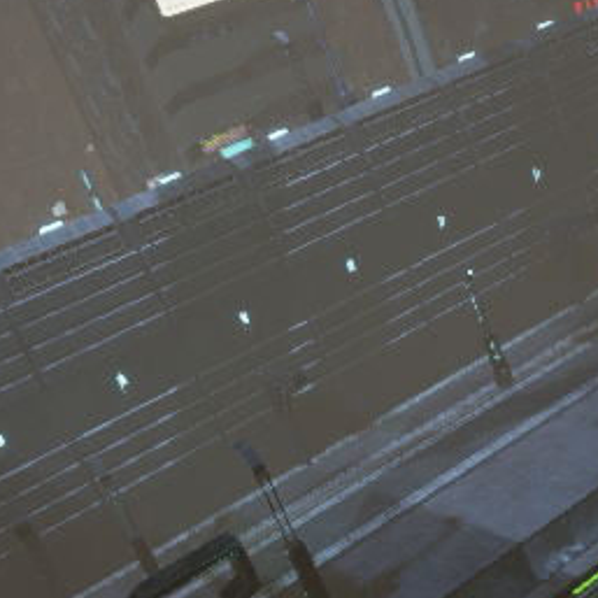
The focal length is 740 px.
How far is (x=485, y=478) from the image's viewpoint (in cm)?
2565

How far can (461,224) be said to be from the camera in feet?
128

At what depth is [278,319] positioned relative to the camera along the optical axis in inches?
1349

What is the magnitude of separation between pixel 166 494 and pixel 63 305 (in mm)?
9185

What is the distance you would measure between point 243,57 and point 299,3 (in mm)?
6422

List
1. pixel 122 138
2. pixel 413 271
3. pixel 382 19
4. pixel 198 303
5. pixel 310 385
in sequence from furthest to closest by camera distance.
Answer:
pixel 382 19 > pixel 122 138 > pixel 413 271 > pixel 310 385 > pixel 198 303

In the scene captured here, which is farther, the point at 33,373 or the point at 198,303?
the point at 198,303

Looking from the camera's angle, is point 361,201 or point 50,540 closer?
point 50,540

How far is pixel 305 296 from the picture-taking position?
34.9 meters

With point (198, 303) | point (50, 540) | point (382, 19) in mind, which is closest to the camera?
point (50, 540)

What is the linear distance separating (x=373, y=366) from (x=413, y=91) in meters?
13.9

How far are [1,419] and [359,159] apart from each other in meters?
20.1

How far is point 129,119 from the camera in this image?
47.6 meters

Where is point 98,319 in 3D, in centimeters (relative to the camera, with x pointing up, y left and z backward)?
(-97, 839, -3053)

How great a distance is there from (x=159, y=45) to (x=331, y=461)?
27713 millimetres

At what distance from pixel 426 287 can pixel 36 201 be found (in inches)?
1650

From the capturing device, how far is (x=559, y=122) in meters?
42.1

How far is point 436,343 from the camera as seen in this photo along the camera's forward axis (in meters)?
38.0

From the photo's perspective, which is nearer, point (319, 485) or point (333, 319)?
point (319, 485)

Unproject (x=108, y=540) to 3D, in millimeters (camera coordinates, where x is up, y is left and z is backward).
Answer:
(-10334, 8153, -30246)

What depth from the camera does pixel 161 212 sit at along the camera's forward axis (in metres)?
32.5

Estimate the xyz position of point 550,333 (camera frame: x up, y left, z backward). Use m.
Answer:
(-1.95, -12.48, -38.30)

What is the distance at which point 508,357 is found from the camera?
3734cm
